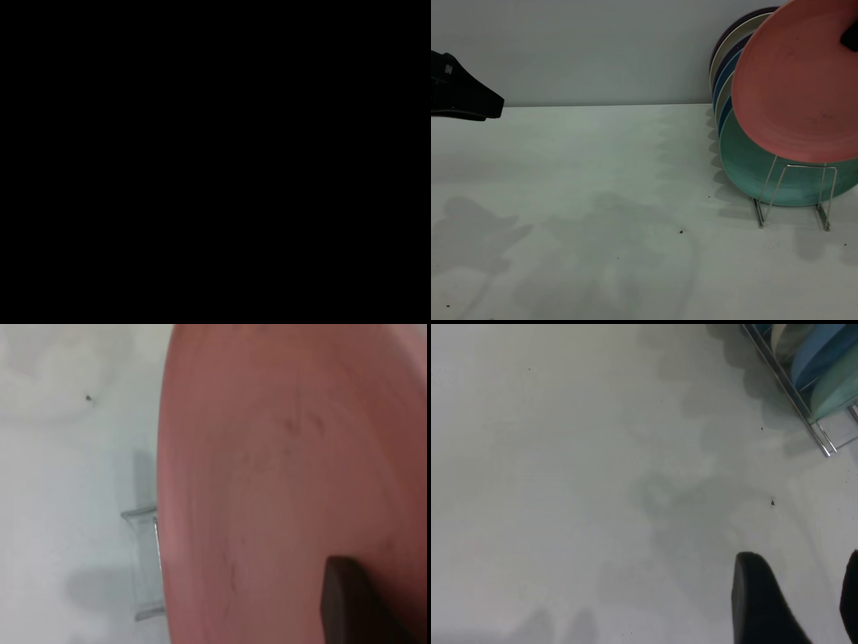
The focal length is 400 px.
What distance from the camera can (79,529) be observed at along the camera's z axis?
34.5 cm

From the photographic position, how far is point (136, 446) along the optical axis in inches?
14.84

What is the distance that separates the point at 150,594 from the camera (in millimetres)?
354

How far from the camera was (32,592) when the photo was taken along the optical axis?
1.061ft

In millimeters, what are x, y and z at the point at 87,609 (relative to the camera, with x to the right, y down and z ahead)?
(-101, 100, 335)

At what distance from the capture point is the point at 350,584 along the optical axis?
0.348 feet

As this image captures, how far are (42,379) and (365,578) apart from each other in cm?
33.6

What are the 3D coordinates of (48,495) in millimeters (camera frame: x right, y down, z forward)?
(-135, 7, 342)

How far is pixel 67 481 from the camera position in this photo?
13.77 inches

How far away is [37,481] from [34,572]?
0.07 metres

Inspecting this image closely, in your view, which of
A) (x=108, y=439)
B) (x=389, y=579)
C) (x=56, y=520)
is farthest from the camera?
(x=108, y=439)

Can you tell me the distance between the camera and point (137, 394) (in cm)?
38.8

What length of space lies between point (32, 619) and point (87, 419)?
17.3 cm

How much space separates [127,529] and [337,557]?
259 millimetres

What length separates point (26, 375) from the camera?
35.6cm

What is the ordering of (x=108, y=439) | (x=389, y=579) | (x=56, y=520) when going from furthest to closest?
(x=108, y=439) > (x=56, y=520) > (x=389, y=579)

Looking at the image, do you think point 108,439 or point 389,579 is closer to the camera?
point 389,579

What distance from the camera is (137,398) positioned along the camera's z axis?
0.39 metres

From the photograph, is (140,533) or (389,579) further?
(140,533)

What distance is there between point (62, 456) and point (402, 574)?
30.9 cm

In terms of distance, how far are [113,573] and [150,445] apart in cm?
12.2

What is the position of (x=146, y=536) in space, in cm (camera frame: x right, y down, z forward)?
(-5.6, 4.4, 36.3)
